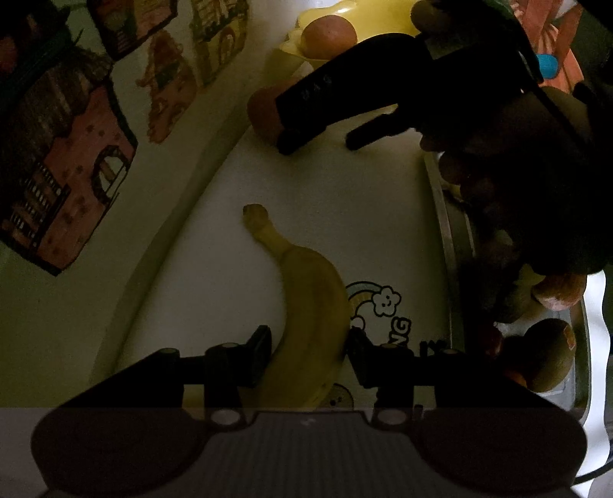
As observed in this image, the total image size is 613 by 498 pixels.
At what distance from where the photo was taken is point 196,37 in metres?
0.11

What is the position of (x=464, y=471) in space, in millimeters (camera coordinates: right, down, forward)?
(29, 38, 36)

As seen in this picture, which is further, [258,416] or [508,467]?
[258,416]

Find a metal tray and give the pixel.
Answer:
(446,229)

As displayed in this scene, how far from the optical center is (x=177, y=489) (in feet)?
0.11

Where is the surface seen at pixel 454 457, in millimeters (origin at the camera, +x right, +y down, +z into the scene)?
(29, 38, 41)

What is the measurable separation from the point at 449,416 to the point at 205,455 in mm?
55

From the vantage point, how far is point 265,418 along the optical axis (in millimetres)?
59

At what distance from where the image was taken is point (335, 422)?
57 mm

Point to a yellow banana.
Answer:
[306, 290]

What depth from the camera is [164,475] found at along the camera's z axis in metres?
0.04

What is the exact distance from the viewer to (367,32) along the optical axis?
0.973ft

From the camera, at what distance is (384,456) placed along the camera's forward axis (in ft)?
0.15

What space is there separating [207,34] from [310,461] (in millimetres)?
189

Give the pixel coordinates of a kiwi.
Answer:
(548, 356)

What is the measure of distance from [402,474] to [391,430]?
1.5 centimetres

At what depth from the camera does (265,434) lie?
53 millimetres
